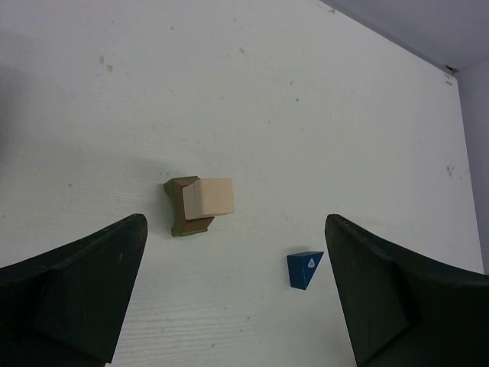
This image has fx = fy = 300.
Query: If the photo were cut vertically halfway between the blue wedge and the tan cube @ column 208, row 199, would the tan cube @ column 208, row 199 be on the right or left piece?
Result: left
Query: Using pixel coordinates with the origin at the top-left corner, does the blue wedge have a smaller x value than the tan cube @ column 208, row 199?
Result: no
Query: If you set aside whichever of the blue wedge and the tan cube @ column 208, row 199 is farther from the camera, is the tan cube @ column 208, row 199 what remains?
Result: yes
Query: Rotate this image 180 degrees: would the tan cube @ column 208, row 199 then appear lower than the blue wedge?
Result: yes
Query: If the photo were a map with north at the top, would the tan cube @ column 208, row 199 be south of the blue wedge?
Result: no
